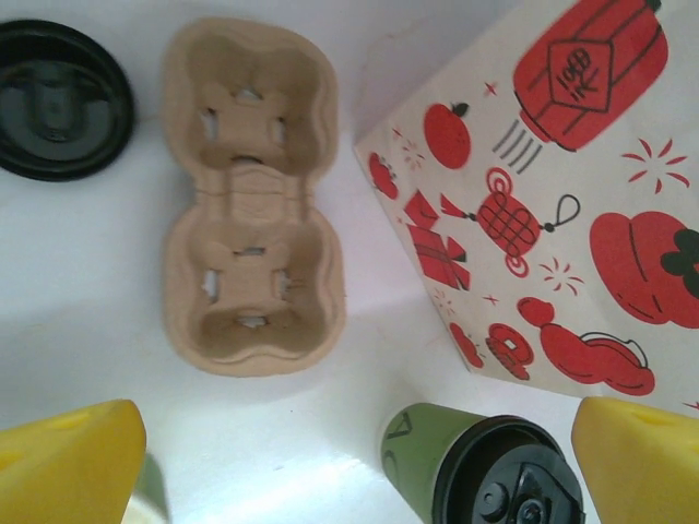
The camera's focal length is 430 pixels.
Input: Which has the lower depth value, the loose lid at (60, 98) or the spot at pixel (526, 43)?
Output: The spot at pixel (526, 43)
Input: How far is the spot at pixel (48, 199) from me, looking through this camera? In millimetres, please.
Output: 258mm
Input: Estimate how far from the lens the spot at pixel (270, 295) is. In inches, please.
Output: 11.6in
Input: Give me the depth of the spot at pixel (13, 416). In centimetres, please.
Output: 24.3cm
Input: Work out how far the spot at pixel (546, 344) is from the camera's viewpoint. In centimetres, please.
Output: 25.0cm
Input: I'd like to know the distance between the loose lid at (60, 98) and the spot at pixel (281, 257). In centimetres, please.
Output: 16.4cm
